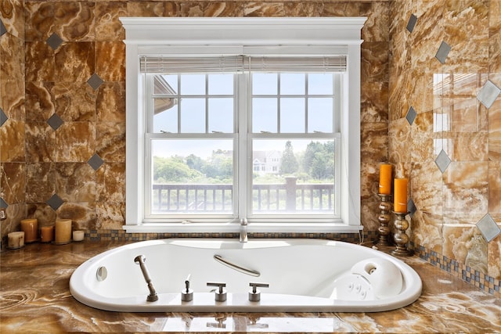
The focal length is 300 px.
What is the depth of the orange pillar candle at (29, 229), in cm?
212.9
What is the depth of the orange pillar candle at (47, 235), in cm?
214.8
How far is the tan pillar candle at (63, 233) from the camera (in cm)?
212.7
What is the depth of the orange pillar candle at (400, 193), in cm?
189.1
